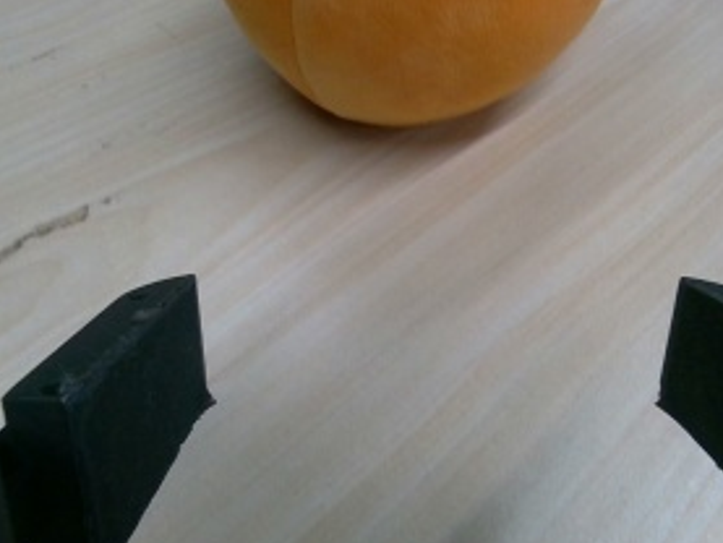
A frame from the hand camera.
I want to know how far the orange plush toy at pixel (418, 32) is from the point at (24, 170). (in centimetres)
~14 centimetres
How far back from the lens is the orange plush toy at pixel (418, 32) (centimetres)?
~14 centimetres
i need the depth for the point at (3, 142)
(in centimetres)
~20 centimetres
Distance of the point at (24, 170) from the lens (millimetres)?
~193 millimetres
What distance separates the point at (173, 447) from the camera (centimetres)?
~8 centimetres
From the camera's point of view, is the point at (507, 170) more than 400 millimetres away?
nope
